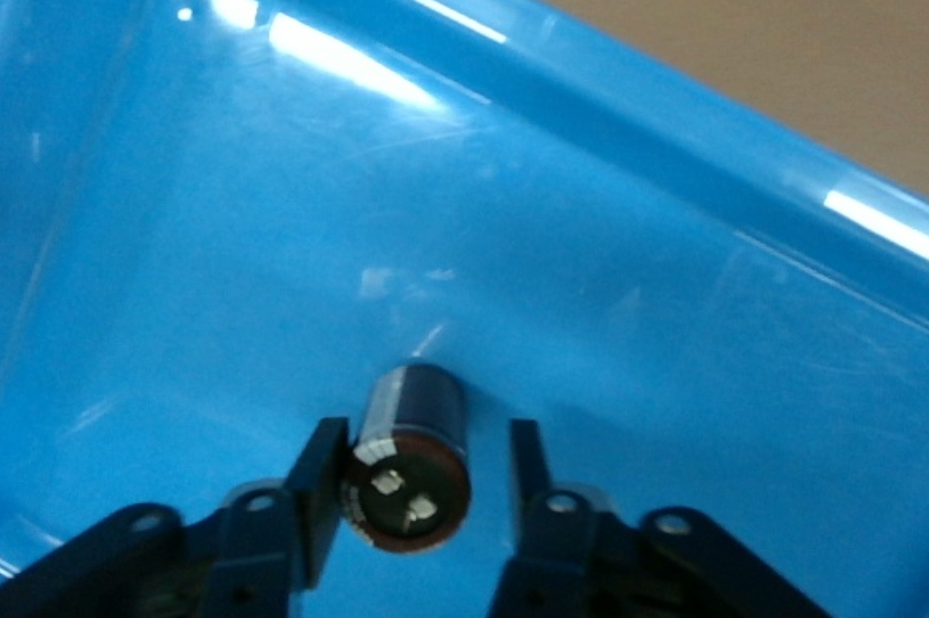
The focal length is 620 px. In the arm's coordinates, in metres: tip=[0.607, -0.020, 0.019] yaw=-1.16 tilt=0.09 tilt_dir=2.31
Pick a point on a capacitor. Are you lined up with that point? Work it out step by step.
Capacitor: at (411, 467)
Going straight down, the gripper lands at: (426, 476)
Gap right in the image ≈ 0.000 m
Gap up in the image ≈ 0.016 m
Image right, in the arm's axes = (cos(yaw), sin(yaw)) = (cos(-1.16), sin(-1.16)) = (0.399, -0.917)
Image up, in the arm's axes = (-sin(yaw), cos(yaw)) = (0.917, 0.399)
Move = gap right · image right + gap up · image up = 0.000 · (0.399, -0.917) + 0.016 · (0.917, 0.399) = (0.015, 0.006) m
Target = tip + move = (0.607, -0.020) + (0.015, 0.006) = (0.622, -0.014) m
Distance to move = √(0.015² + 0.006²) = 0.016 m
Lined up (within 0.02 m)? 0.016 < 0.02, so yes
